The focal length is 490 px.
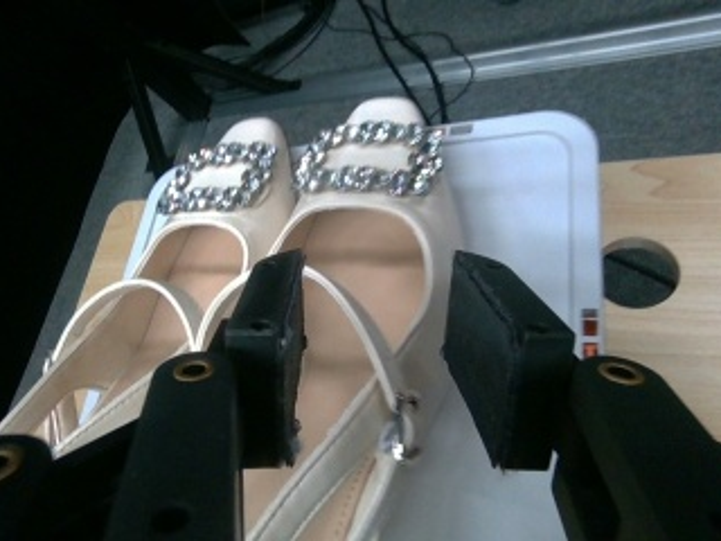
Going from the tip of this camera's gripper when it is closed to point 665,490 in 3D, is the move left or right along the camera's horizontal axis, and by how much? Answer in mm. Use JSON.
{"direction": "right", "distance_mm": 31}

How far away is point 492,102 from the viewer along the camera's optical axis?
1.160m

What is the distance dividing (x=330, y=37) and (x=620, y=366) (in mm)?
1561

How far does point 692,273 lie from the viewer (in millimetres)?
319

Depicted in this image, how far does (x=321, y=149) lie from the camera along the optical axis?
0.201 m

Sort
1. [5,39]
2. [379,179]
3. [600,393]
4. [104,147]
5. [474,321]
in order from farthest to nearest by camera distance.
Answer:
1. [104,147]
2. [5,39]
3. [379,179]
4. [474,321]
5. [600,393]

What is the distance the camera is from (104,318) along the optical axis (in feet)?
0.654

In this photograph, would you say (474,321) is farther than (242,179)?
No

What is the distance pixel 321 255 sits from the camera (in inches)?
8.18

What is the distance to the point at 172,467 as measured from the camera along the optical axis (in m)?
0.053

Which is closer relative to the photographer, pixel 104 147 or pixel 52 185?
pixel 52 185

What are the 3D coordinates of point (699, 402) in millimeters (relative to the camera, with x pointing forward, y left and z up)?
(295, -195, -76)

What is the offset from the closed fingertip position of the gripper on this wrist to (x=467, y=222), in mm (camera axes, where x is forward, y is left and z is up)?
(95, -43, 27)

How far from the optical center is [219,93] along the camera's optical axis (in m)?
1.561

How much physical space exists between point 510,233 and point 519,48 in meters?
1.128

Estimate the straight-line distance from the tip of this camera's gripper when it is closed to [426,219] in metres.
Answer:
0.072

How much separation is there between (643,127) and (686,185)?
77.8cm

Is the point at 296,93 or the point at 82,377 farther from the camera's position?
the point at 296,93

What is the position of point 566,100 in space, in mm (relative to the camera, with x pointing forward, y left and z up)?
(1092, -447, 371)

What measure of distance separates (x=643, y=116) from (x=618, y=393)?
112.7cm

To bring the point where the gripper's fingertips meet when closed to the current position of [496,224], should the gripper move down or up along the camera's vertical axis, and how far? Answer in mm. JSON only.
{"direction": "up", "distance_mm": 25}

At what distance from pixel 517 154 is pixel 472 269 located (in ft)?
0.423

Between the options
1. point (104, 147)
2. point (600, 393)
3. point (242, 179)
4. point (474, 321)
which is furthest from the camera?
point (104, 147)

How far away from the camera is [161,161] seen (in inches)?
56.06

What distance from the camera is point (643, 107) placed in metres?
1.017

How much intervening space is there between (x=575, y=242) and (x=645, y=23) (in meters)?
1.126

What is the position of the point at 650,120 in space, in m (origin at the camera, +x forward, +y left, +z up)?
(1.001, -0.571, 0.296)
